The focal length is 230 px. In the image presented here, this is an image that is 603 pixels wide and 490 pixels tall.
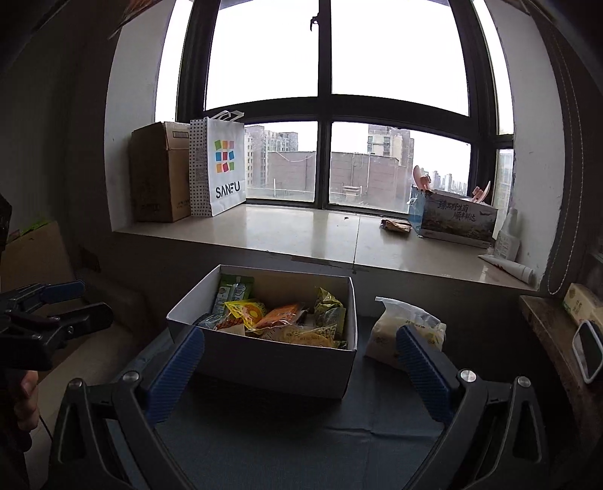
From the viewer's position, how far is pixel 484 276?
44.5cm

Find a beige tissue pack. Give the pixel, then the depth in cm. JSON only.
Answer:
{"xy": [384, 334], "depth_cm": 37.0}

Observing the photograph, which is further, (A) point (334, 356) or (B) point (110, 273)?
(B) point (110, 273)

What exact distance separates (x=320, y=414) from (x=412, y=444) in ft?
0.505

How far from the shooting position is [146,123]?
734mm

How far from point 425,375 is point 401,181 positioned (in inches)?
39.61

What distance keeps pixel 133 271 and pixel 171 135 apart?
54.4 cm

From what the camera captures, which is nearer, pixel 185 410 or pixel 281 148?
pixel 185 410

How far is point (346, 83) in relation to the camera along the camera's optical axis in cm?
77.7

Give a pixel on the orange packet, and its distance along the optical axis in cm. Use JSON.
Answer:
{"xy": [280, 316], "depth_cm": 39.0}

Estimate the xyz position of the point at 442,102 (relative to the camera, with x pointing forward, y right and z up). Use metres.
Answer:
(0.680, 0.633, 0.690)

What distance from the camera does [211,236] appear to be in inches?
25.22

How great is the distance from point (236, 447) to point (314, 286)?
335mm

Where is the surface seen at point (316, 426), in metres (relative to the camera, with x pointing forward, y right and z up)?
(0.278, 0.028, -0.243)

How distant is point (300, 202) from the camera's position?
1.057 meters

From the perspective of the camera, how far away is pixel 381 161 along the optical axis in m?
0.902

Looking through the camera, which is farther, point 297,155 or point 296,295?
point 297,155

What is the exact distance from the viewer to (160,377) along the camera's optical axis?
0.230 feet

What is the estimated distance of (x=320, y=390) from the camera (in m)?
0.317
